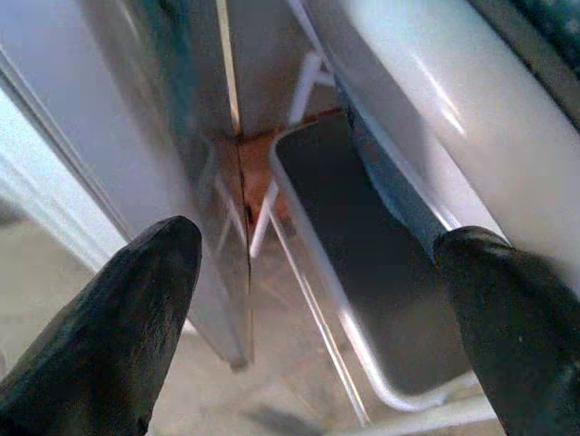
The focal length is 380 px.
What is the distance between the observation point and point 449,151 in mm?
89

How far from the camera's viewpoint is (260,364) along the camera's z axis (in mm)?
741

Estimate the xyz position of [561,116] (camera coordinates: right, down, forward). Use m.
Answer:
(0.056, -0.021, 0.077)

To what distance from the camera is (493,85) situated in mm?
79

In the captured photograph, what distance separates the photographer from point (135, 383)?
6.5 cm

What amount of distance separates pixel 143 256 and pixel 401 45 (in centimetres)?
7.4

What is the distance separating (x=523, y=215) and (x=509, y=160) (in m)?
0.012

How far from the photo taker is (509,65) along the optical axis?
8.0 cm

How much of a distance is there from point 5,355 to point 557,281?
96.5 centimetres

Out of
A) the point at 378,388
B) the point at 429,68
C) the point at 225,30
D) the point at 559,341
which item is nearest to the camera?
the point at 559,341

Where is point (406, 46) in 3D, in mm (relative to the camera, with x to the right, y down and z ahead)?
(27, -40, 86)

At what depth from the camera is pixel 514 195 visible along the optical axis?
79 millimetres

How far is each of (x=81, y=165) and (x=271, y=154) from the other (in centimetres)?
41.6

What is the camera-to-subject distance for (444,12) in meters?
0.083

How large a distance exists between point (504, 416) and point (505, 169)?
1.95 inches

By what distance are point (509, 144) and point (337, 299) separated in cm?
35.1

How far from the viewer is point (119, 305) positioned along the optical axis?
0.063 m

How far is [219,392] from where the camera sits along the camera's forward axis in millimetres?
716

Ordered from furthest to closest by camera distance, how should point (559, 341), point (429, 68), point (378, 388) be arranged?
1. point (378, 388)
2. point (429, 68)
3. point (559, 341)

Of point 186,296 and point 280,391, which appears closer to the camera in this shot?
point 186,296

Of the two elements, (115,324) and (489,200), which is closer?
(115,324)

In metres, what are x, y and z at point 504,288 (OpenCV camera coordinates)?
(0.041, 0.013, 0.071)

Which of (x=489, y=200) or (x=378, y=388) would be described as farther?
(x=378, y=388)
